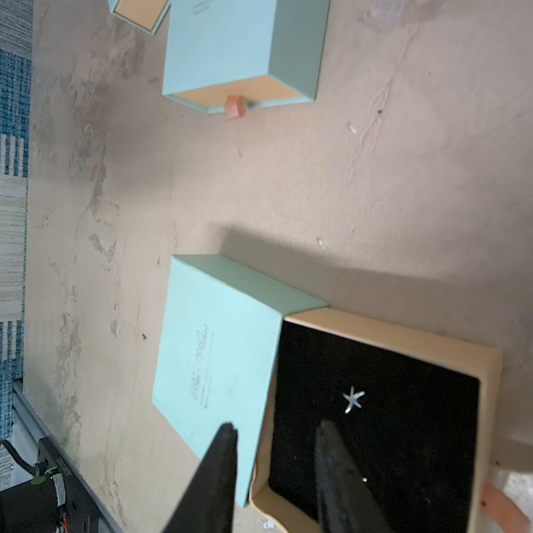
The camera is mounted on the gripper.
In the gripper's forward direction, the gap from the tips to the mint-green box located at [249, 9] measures 0.12 meters.
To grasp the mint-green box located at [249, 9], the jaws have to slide left.
